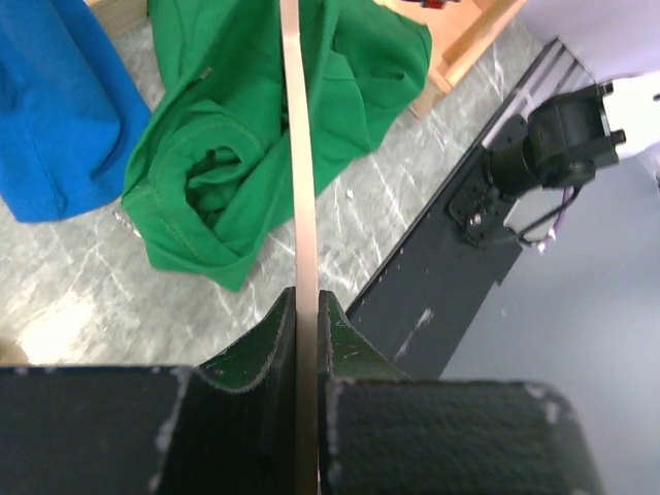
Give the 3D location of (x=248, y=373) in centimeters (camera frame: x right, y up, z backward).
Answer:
(-1.5, -2.3, -7.4)

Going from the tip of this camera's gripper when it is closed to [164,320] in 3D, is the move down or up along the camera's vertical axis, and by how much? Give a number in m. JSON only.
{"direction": "down", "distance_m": 0.041}

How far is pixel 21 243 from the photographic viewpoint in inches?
12.04

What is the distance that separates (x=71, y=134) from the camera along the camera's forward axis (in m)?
0.31

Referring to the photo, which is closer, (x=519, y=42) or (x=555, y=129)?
(x=555, y=129)

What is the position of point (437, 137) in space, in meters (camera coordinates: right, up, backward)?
(0.132, 0.136, -0.487)

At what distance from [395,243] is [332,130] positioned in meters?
0.14

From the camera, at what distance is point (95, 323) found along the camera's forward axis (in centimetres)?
31.5

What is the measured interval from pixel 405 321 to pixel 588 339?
0.908 feet

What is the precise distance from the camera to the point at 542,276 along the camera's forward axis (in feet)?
1.65

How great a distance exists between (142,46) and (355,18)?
0.20m

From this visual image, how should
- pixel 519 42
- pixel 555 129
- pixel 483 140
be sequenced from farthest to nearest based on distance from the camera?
1. pixel 519 42
2. pixel 483 140
3. pixel 555 129

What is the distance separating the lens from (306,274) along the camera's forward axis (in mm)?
128

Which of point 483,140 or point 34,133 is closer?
point 34,133

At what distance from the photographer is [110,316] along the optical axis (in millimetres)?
319

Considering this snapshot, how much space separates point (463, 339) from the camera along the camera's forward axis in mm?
439

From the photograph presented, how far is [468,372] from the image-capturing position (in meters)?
0.43

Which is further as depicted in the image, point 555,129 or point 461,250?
point 461,250

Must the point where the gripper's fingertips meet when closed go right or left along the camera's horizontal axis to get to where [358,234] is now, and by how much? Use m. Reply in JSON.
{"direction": "right", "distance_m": 0.037}

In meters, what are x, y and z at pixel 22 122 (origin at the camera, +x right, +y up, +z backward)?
(-0.225, 0.094, -0.293)

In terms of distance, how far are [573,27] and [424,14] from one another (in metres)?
0.26

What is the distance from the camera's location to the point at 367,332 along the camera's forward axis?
1.307ft

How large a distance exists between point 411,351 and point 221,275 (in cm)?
20.9

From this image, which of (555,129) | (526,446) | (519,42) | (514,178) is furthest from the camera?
(519,42)

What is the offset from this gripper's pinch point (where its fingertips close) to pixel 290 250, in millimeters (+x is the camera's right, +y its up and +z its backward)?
(-31, 18, -239)

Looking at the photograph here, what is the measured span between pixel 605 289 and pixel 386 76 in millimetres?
419

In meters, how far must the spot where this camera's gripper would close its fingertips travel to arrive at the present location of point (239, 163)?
0.21
